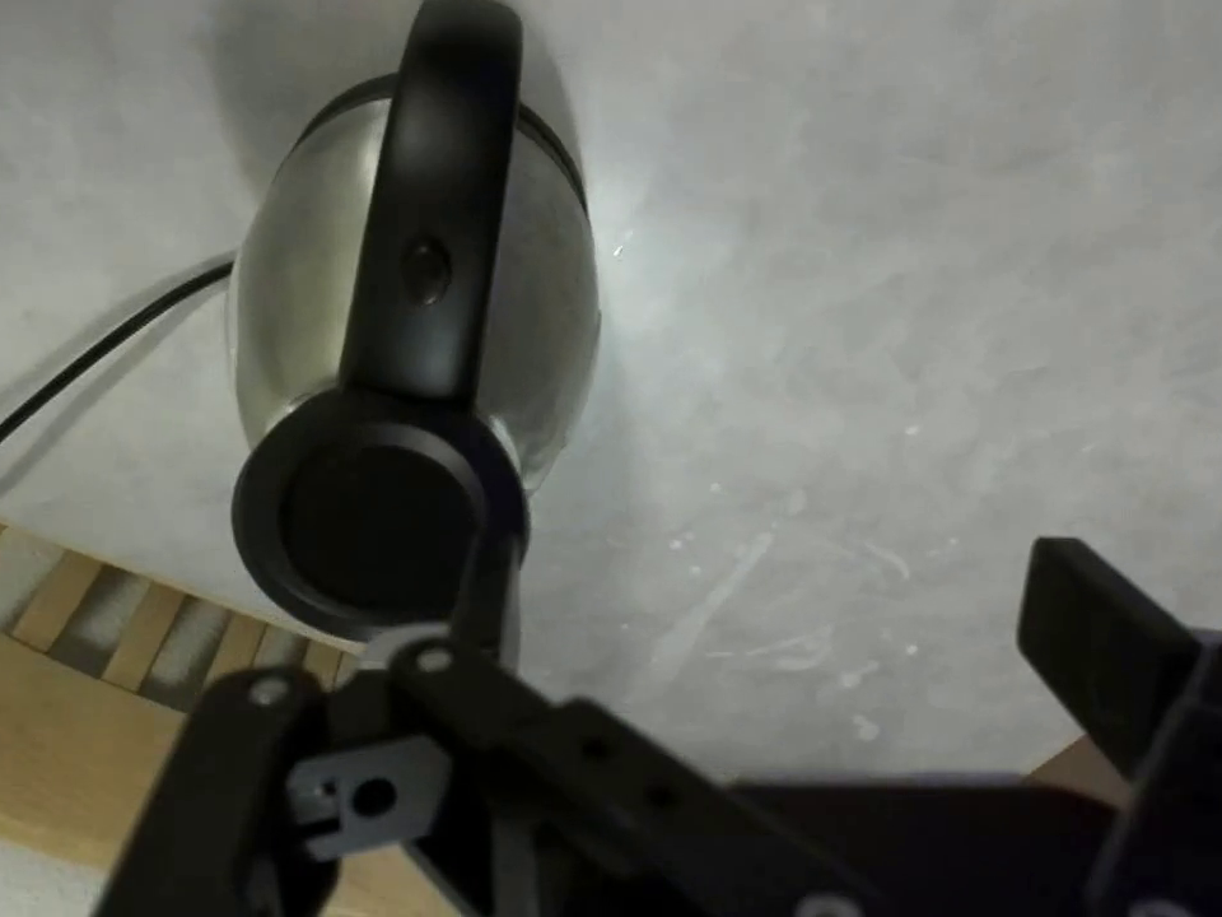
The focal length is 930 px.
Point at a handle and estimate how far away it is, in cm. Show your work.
Pixel: (413, 352)
Endpoints: (373, 186), (503, 208)
Apparent span = sqrt((503 - 373)^2 + (208 - 186)^2) = 132 px
Physical span ≈ 3.7 cm
Depth = focal length * physical span / apparent span = 930 * 3.7 / 132 = 26.1 cm
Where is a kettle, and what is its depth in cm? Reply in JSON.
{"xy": [413, 291], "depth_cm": 27.3}
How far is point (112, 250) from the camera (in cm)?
49.3
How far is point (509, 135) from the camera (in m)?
0.27
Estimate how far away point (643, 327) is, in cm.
53.2
